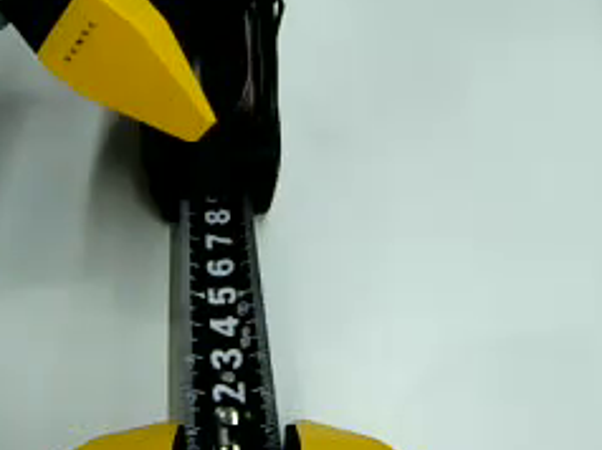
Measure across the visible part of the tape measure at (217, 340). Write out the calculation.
Actual span ≈ 2.4 cm
Endpoints: (175, 346), (265, 335)
Span in pixels = sqrt((265 - 175)^2 + (346 - 335)^2) = 91 px
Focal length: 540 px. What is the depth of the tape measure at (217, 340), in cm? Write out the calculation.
Depth = focal length * actual span / span in pixels = 540 * 2.4 / 91 = 14.2 cm
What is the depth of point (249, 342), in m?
0.131
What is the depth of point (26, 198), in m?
0.205
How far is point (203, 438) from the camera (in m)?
0.110
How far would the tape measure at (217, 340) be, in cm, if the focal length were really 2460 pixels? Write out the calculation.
Depth = focal length * actual span / span in pixels = 2460 * 2.4 / 91 = 64.9 cm
